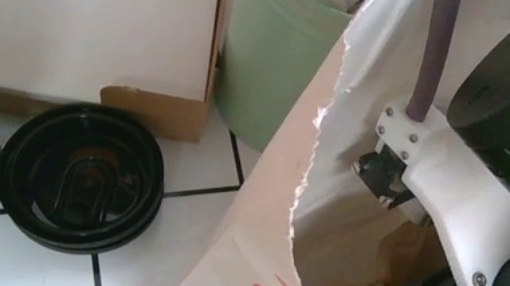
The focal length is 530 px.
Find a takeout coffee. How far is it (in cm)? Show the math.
Location: (81, 176)
Edges: (80, 102), (80, 253)
Size in pixels = 253 − 102 = 151 px
Real size ≈ 9.2 cm
Depth = focal length × real size / size in pixels = 530 × 9.2 / 151 = 32.3 cm
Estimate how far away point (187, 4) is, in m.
0.373
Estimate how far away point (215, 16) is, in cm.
37.8
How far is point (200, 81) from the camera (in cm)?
35.8
